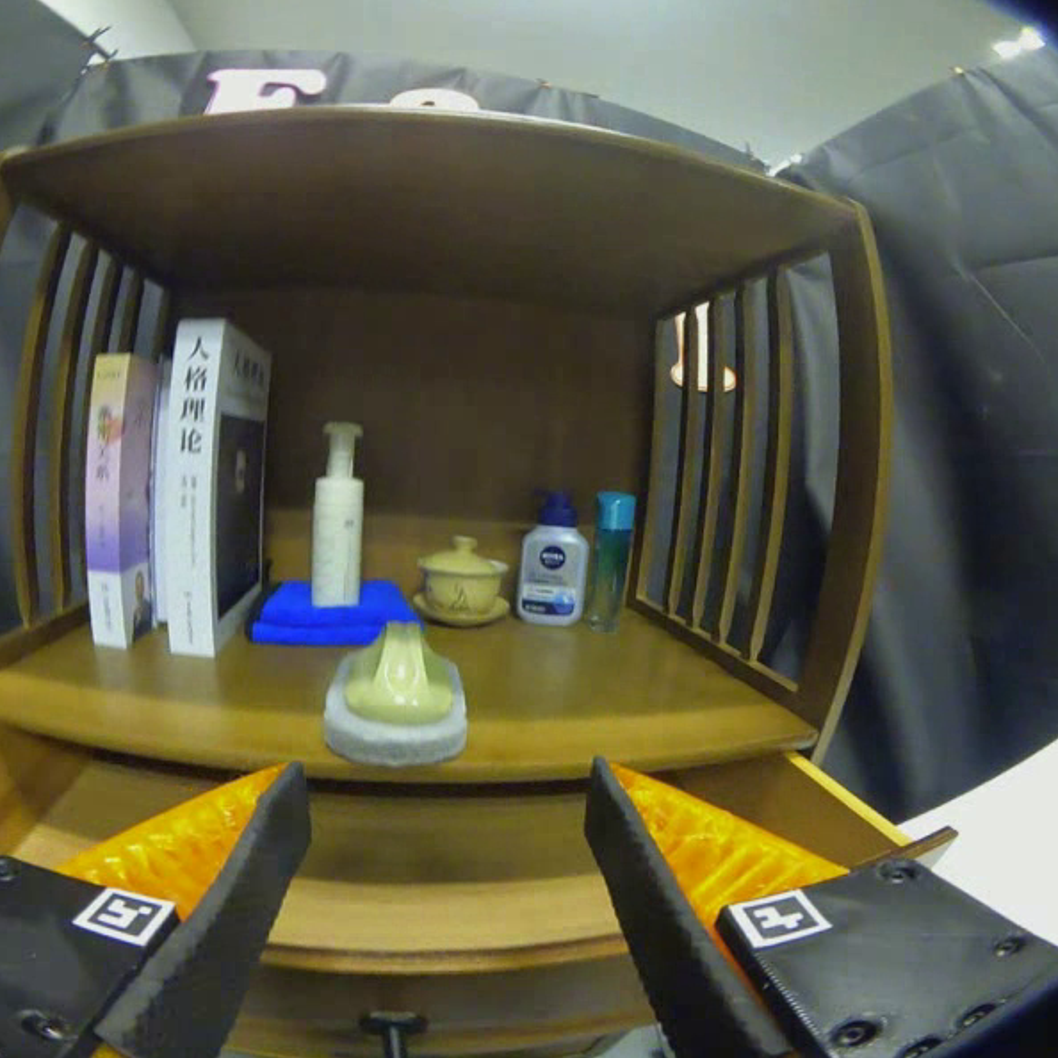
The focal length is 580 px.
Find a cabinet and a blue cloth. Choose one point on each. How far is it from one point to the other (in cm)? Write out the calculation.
Cabinet: pixel (414, 412), depth ~ 58.9 cm
Blue cloth: pixel (328, 626), depth ~ 44.5 cm
Gap across the image ~ 23.7 cm
Depth gap = 58.9 - 44.5 = 14.4 cm
Total distance = sqrt(gap across the image**2 + depth gap**2) = sqrt(23.7**2 + 14.4**2) = 27.7 cm
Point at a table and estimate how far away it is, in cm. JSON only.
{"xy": [592, 708], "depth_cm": 35.1}
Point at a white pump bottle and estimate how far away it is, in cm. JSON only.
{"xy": [337, 515], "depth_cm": 49.1}
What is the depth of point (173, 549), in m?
0.370
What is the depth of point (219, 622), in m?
0.403
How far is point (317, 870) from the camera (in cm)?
29.8
